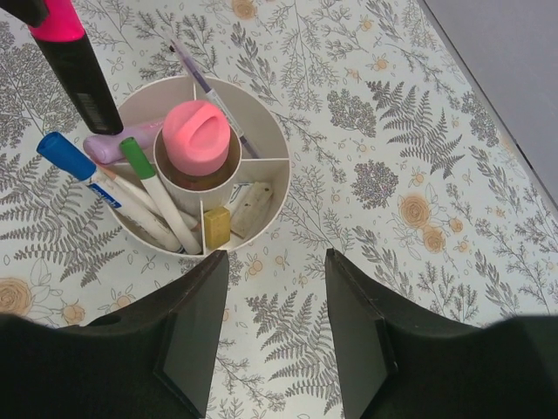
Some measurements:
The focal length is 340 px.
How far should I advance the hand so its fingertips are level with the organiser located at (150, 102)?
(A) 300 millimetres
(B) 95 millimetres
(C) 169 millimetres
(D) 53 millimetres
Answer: (C)
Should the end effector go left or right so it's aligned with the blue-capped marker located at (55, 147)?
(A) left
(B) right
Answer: (A)
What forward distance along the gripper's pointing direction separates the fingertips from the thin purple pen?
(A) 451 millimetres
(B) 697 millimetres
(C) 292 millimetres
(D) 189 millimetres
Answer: (D)
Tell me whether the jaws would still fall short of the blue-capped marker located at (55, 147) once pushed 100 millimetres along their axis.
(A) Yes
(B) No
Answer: (B)
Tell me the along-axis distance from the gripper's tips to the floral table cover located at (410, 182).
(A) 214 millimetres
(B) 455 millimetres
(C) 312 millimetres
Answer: (A)
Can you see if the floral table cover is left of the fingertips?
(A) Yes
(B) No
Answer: (B)
